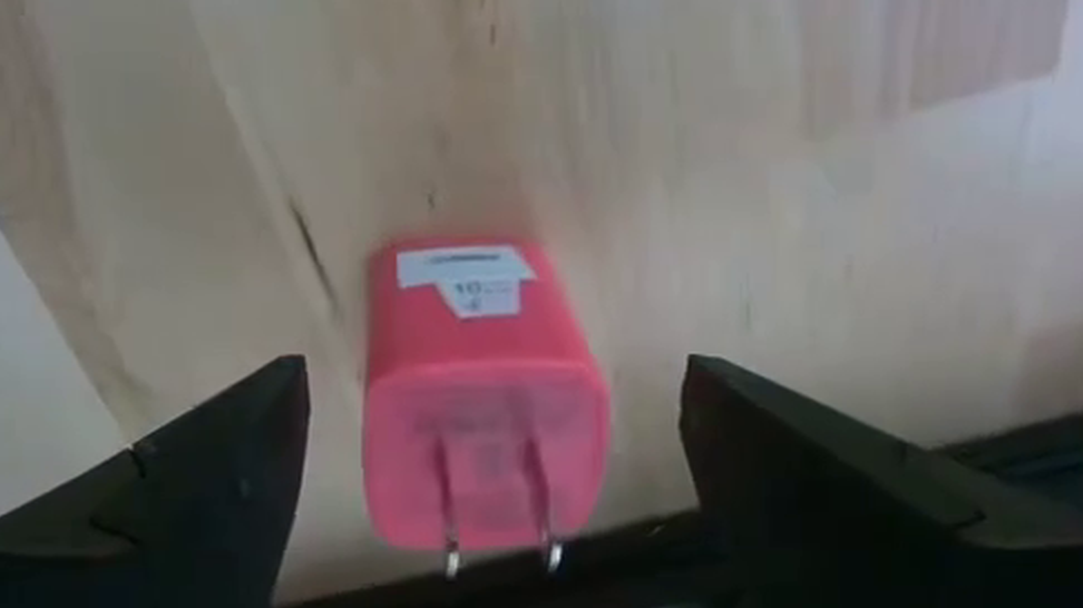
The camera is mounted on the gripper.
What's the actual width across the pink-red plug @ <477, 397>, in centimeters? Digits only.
3.3

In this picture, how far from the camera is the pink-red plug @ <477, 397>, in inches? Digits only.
3.8

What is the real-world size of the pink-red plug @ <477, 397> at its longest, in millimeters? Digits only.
53

